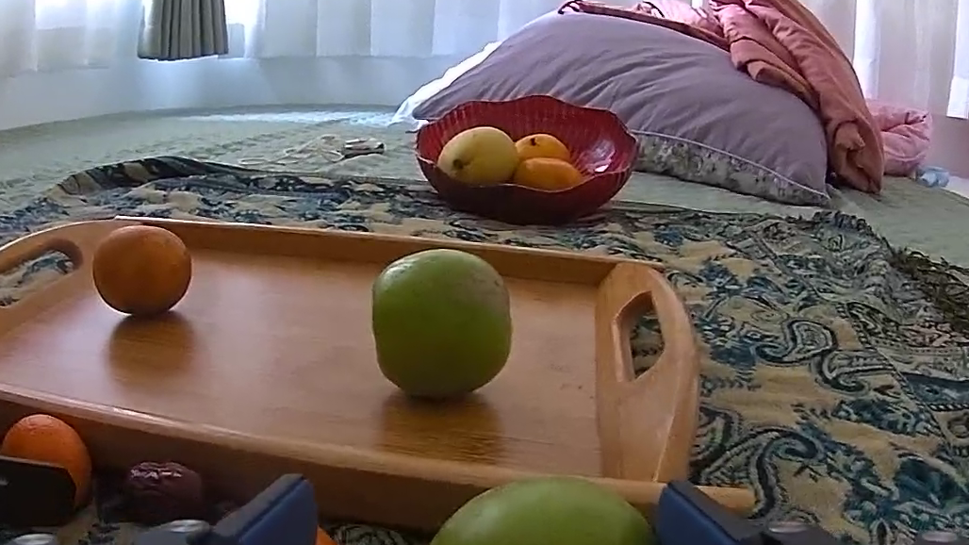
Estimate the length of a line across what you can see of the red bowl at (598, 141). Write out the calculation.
Actual size: about 21.0 cm
Opposite edges: (418, 160), (635, 160)
Apparent size = 635 - 418 = 217 px
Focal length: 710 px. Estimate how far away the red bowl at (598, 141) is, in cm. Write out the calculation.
Depth = focal length * actual size / apparent size = 710 * 21.0 / 217 = 68.7 cm
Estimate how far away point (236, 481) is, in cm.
20.5
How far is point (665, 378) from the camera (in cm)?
25.2
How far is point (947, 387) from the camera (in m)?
0.316
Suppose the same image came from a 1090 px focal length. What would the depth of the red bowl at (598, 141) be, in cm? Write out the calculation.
Depth = focal length * actual size / apparent size = 1090 * 21.0 / 217 = 105.5 cm
